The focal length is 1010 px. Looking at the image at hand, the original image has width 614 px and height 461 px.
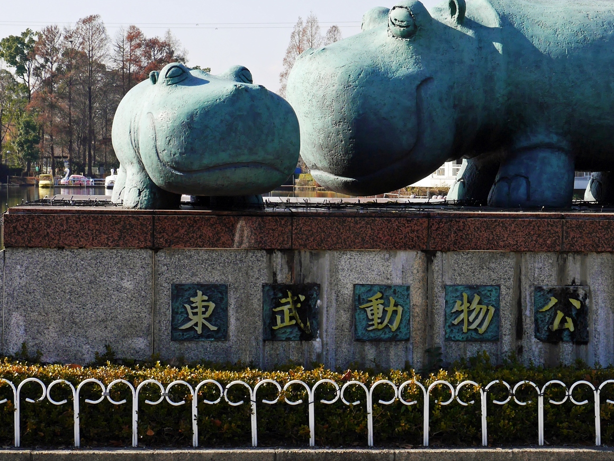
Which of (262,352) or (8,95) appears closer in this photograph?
(262,352)

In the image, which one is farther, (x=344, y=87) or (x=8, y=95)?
(x=8, y=95)

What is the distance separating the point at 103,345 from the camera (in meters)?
7.60

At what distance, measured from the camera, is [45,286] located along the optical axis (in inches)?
299

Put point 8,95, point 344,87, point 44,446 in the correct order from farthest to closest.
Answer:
point 8,95, point 344,87, point 44,446

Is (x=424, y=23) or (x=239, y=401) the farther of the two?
(x=424, y=23)

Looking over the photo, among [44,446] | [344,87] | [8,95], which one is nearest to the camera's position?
[44,446]

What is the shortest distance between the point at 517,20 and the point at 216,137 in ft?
9.26

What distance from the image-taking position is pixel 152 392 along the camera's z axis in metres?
6.79

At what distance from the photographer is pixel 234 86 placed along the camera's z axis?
7308 mm

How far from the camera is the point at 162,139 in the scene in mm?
7363

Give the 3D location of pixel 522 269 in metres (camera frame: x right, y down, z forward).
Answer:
(1.63, 0.30, 7.52)

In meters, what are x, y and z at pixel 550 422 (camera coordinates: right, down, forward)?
(1.64, 1.30, 6.71)

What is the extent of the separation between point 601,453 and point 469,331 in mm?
1431

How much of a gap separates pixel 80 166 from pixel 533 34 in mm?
53494

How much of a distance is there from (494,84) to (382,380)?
9.20 feet

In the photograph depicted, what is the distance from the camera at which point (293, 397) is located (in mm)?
6789

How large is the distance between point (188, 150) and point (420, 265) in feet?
6.25

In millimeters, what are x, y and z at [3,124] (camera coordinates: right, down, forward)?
(-20318, -7154, 69381)

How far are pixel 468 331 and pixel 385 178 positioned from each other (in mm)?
1512

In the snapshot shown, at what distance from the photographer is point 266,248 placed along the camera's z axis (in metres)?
7.51

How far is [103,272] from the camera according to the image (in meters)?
7.58

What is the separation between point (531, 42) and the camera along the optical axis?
8.13 meters
